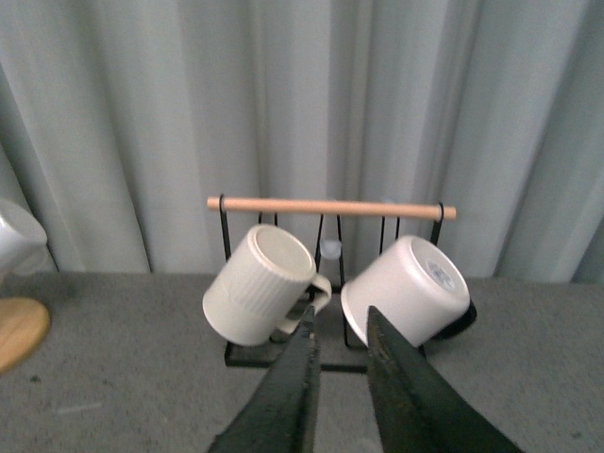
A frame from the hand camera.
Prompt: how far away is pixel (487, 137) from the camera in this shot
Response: 47.6 cm.

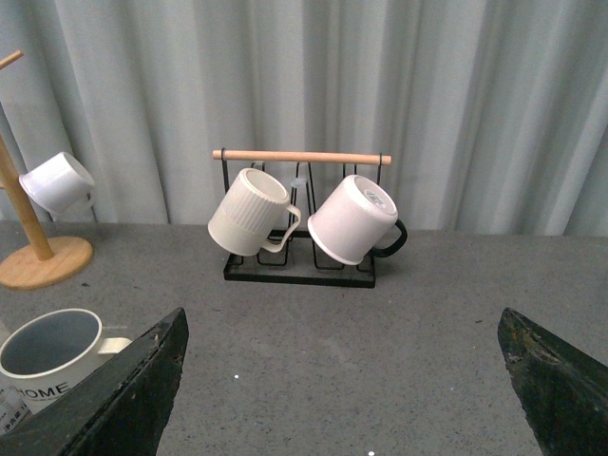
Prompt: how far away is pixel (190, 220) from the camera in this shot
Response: 72.6 cm.

